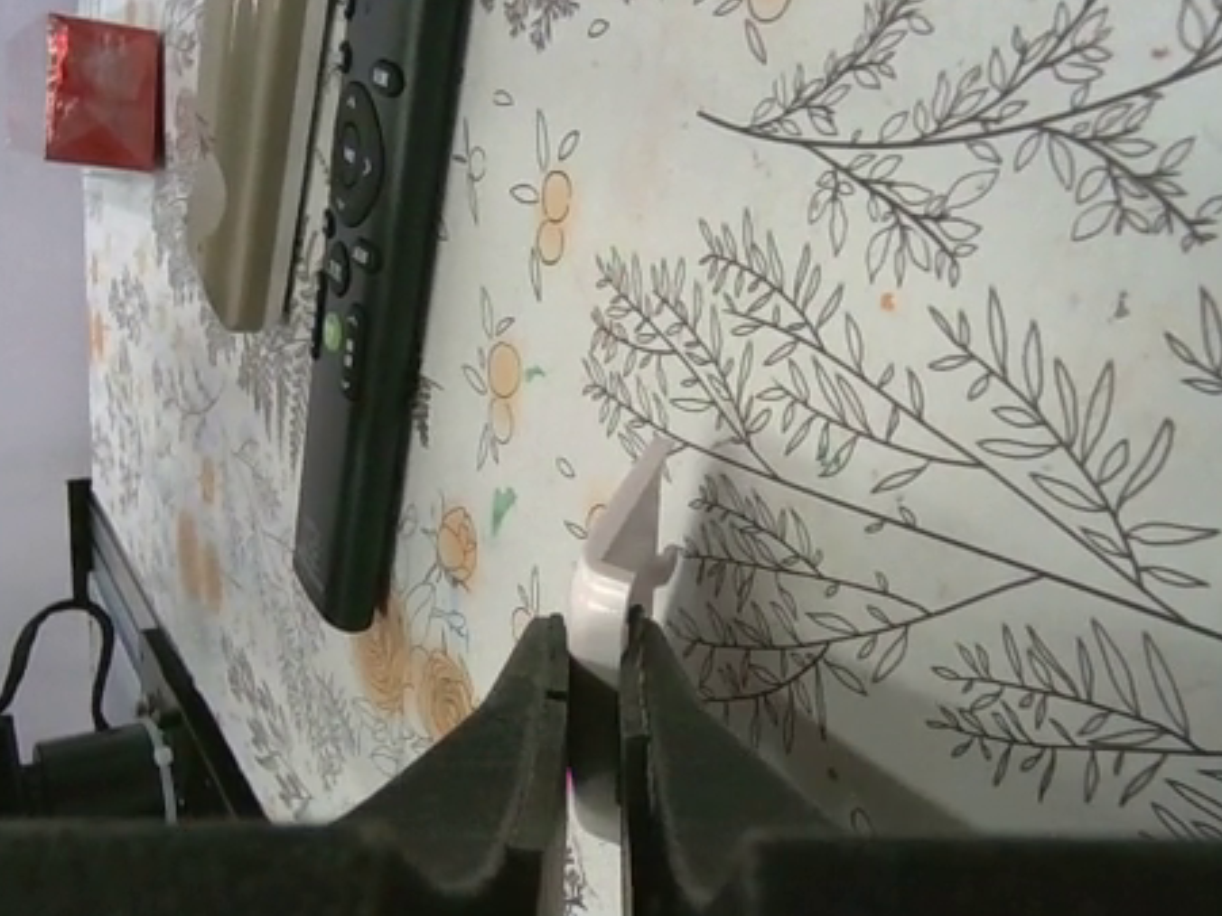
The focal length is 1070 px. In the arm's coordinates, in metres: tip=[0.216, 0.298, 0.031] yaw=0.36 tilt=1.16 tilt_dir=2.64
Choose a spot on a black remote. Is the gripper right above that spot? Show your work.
Black remote: at (402, 55)
Spot straight below the gripper: (713, 627)
Gap right in the picture ≈ -0.077 m
Gap up in the picture ≈ 0.101 m
Picture right, in the arm's axes = (cos(yaw), sin(yaw)) = (cos(0.36), sin(0.36)) = (0.936, 0.352)
Picture up, in the arm's axes = (-sin(yaw), cos(yaw)) = (-0.352, 0.936)
Move = gap right × picture right + gap up × picture up = -0.077 × (0.936, 0.352) + 0.101 × (-0.352, 0.936) = (-0.108, 0.067) m
New position = tip + move = (0.216, 0.298) + (-0.108, 0.067) = (0.108, 0.365) m
Length of the move = √((-0.108)² + 0.067²) = 0.127 m
Lined up (within 0.02 m)? 0.127 ≥ 0.02, so no
